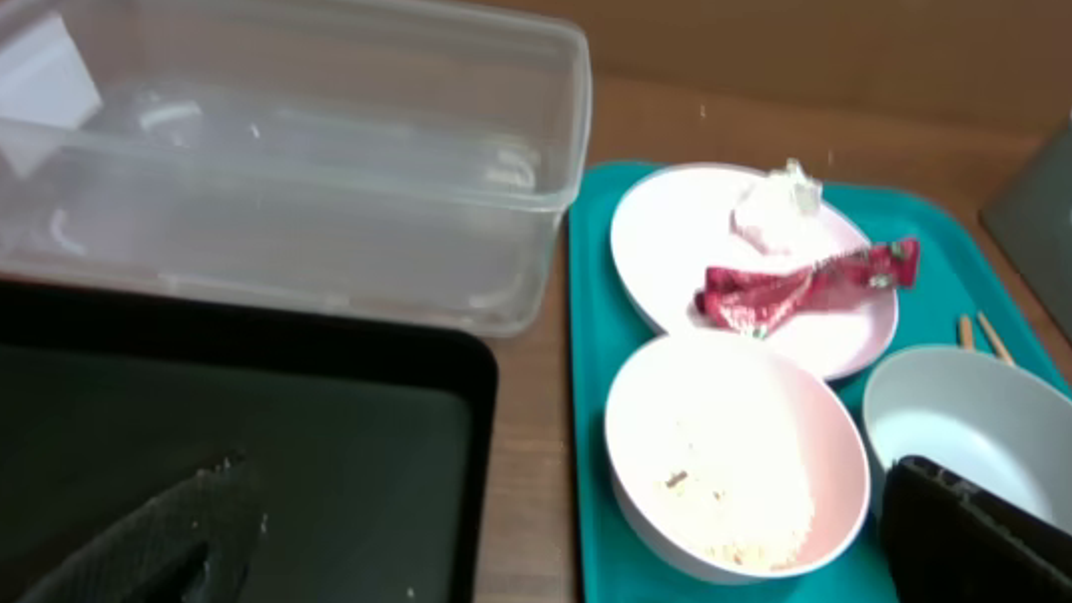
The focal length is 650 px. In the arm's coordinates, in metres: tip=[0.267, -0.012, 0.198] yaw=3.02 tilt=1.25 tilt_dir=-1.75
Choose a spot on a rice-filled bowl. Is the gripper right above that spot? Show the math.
Rice-filled bowl: pixel (729, 430)
Where the gripper would land: below the picture
Gap right in the picture ≈ 0.113 m
Gap up in the picture ≈ 0.125 m
Picture right, in the arm's axes = (cos(yaw), sin(yaw)) = (cos(3.02), sin(3.02)) = (-0.993, 0.121)
Picture up, in the arm's axes = (-sin(yaw), cos(yaw)) = (-0.121, -0.993)
Move = gap right · picture right + gap up · picture up = 0.113 · (-0.993, 0.121) + 0.125 · (-0.121, -0.993) = (-0.127, -0.110) m
Target = tip + move = (0.267, -0.012) + (-0.127, -0.110) = (0.140, -0.122) m
Distance to move = √((-0.127)² + (-0.110)²) = 0.168 m
Lined up (within 0.02 m)? 0.168 ≥ 0.02, so no
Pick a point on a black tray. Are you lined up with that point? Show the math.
Black tray: pixel (108, 388)
Where the gripper would land: below the picture
Gap right in the picture ≈ -0.189 m
Gap up in the picture ≈ 0.127 m
Picture right, in the arm's axes = (cos(yaw), sin(yaw)) = (cos(3.02), sin(3.02)) = (-0.993, 0.121)
Picture up, in the arm's axes = (-sin(yaw), cos(yaw)) = (-0.121, -0.993)
Move = gap right · picture right + gap up · picture up = -0.189 · (-0.993, 0.121) + 0.127 · (-0.121, -0.993) = (0.172, -0.149) m
Target = tip + move = (0.267, -0.012) + (0.172, -0.149) = (0.439, -0.161) m
Distance to move = √(0.172² + (-0.149)²) = 0.228 m
Lined up (within 0.02 m)? 0.228 ≥ 0.02, so no
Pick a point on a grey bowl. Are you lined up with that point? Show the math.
Grey bowl: pixel (957, 408)
Where the gripper would land: below the picture
Gap right in the picture ≈ 0.245 m
Gap up in the picture ≈ 0.147 m
Picture right, in the arm's axes = (cos(yaw), sin(yaw)) = (cos(3.02), sin(3.02)) = (-0.993, 0.121)
Picture up, in the arm's axes = (-sin(yaw), cos(yaw)) = (-0.121, -0.993)
Move = gap right · picture right + gap up · picture up = 0.245 · (-0.993, 0.121) + 0.147 · (-0.121, -0.993) = (-0.261, -0.116) m
Target = tip + move = (0.267, -0.012) + (-0.261, -0.116) = (0.006, -0.128) m
Distance to move = √((-0.261)² + (-0.116)²) = 0.286 m
Lined up (within 0.02 m)? 0.286 ≥ 0.02, so no
